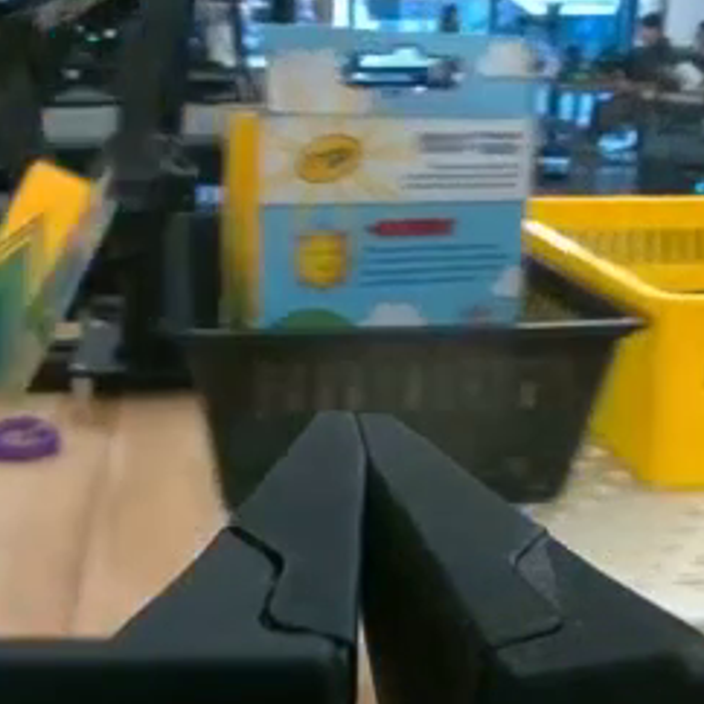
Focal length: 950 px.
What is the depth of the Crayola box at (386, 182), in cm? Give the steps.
Real size ≈ 7.4 cm
Endpoints: (227, 174), (527, 190)
Size in pixels = sqrt((527 - 227)^2 + (190 - 174)^2) = 300 px
Distance = focal length * real size / size in pixels = 950 * 7.4 / 300 = 23.4 cm
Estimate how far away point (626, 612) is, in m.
0.063
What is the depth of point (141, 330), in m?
0.717
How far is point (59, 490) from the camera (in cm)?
55.2
